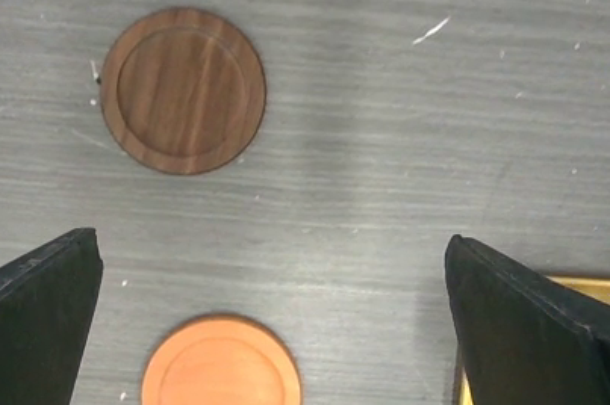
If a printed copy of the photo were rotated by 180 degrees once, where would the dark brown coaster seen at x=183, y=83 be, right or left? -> right
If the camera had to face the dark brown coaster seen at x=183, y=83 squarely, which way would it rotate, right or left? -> left
